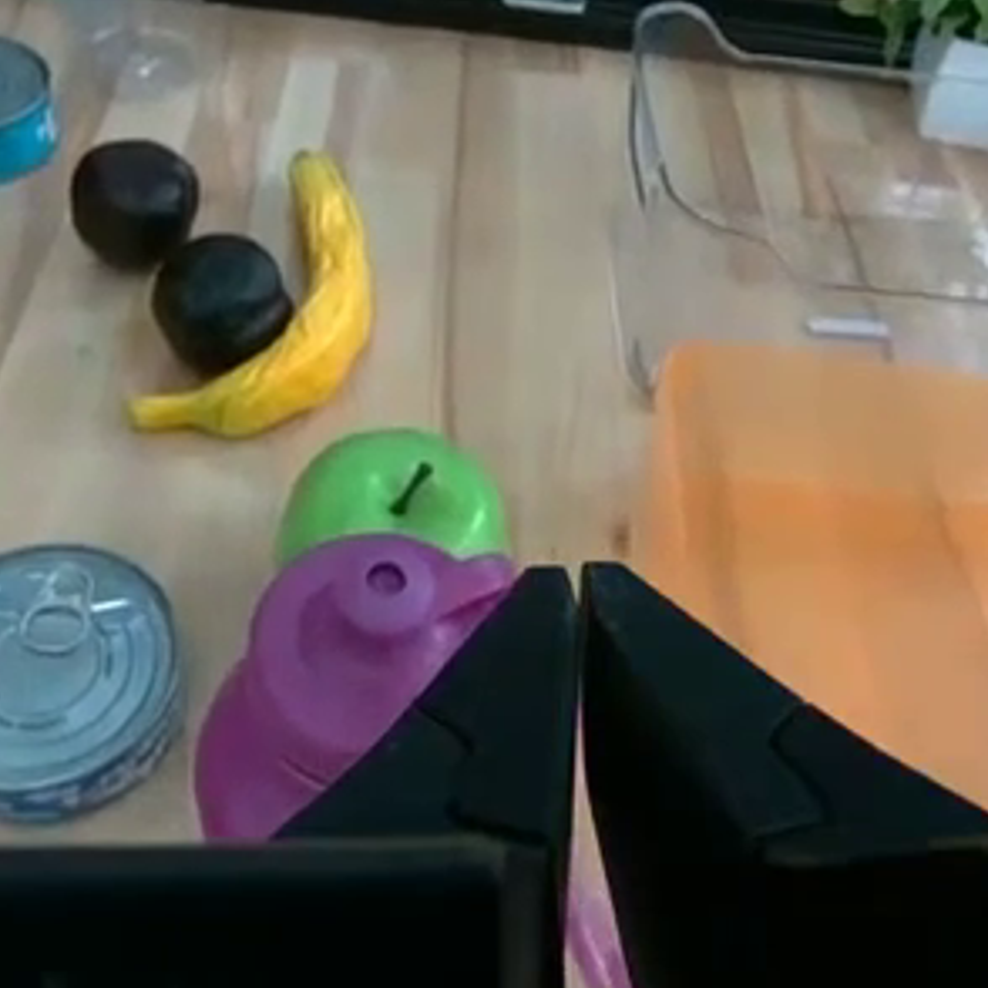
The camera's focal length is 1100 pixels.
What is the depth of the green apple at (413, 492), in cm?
35.8
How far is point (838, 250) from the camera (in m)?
0.578
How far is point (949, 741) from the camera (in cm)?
39.9
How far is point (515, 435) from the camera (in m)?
0.467
